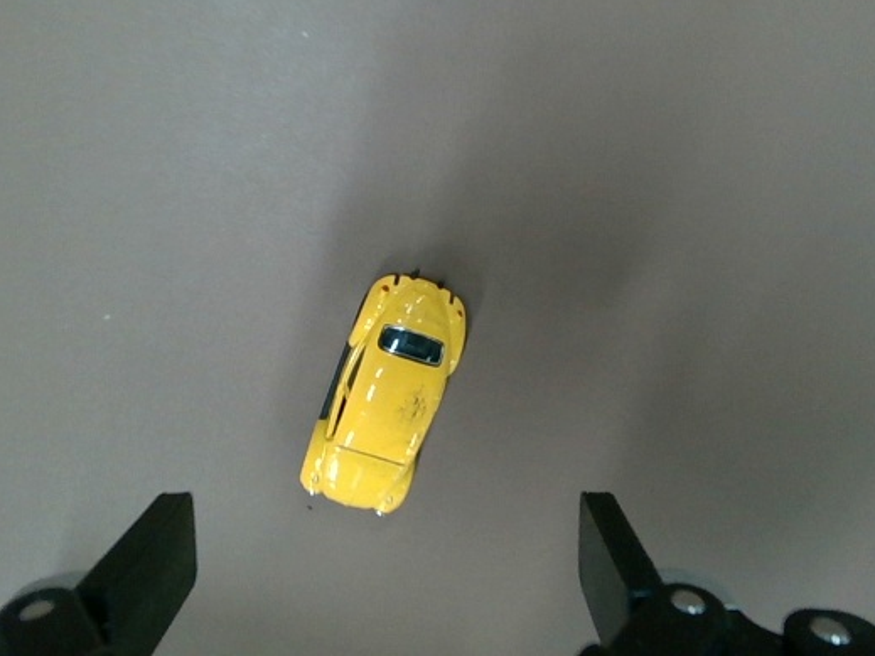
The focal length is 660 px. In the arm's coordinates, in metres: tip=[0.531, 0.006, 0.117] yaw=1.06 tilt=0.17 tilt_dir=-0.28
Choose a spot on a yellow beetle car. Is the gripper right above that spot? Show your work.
Yellow beetle car: pixel (400, 360)
Where the gripper would land: (393, 359)
Error right in the image ~ 0.003 m
Error up in the image ~ -0.001 m
Image right, in the arm's axes = (cos(yaw), sin(yaw)) = (cos(1.06), sin(1.06)) = (0.489, 0.872)
Image up, in the arm's axes = (-sin(yaw), cos(yaw)) = (-0.872, 0.489)
Move = error right * image right + error up * image up = 0.003 * (0.489, 0.872) + (-0.001) * (-0.872, 0.489) = (0.002, 0.002) m
New position = tip + move = (0.531, 0.006) + (0.002, 0.002) = (0.533, 0.008) m
Length of the move = sqrt(0.002**2 + 0.002**2) = 0.003 m
Lined up (within 0.02 m)? 0.003 < 0.02, so yes
